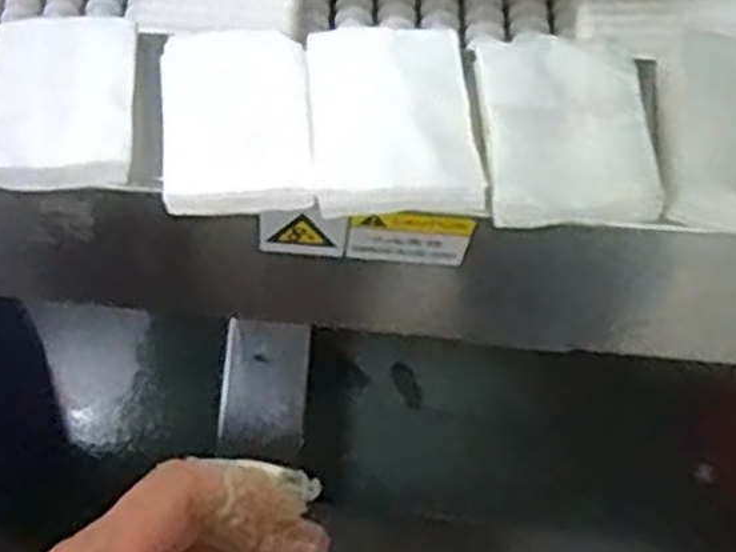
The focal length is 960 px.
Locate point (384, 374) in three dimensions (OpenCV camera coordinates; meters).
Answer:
(0.019, 0.134, 1.406)

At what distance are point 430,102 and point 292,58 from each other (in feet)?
0.229

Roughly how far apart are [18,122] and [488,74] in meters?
0.229

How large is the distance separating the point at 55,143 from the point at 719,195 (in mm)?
300

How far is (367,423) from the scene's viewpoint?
141.0 centimetres

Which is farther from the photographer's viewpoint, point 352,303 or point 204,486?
point 352,303

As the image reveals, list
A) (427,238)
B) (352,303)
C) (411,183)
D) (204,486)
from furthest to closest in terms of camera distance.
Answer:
(352,303), (427,238), (411,183), (204,486)

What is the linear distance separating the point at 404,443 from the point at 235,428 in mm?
293

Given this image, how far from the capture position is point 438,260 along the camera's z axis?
50.3cm

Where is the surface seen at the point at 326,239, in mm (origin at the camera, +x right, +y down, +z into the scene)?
(-22, -19, 494)

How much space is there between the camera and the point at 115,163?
43.8cm

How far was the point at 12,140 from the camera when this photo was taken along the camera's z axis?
431 millimetres

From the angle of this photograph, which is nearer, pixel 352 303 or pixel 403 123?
pixel 403 123

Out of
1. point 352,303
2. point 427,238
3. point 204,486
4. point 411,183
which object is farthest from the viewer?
point 352,303

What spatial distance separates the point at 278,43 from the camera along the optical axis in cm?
47.1

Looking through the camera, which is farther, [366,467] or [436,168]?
[366,467]

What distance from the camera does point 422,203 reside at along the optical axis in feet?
1.465

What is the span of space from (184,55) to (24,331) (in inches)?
36.98

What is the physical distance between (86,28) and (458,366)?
956 mm

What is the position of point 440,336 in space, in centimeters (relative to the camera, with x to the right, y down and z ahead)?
(9.3, 7.8, 136.5)

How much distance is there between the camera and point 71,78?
0.448m

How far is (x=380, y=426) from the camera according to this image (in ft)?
4.616

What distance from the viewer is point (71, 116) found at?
44.0cm
